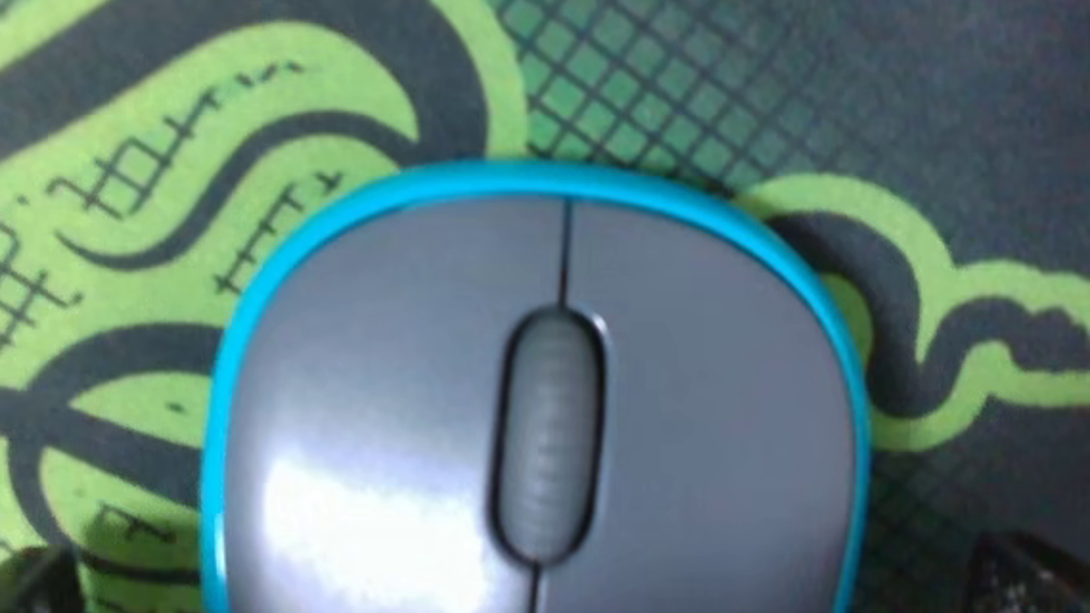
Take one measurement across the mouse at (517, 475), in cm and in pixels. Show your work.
Real size ≈ 5.7 cm
Edges: (204, 475), (866, 475)
Size in pixels = 866 − 204 = 662 px
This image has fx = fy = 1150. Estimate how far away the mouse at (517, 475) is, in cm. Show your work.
Depth = focal length × real size / size in pixels = 1150 × 5.7 / 662 = 9.9 cm
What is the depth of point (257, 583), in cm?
9.7
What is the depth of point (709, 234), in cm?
9.8
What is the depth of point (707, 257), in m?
0.098
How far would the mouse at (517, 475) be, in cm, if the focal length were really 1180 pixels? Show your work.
Depth = focal length × real size / size in pixels = 1180 × 5.7 / 662 = 10.2 cm
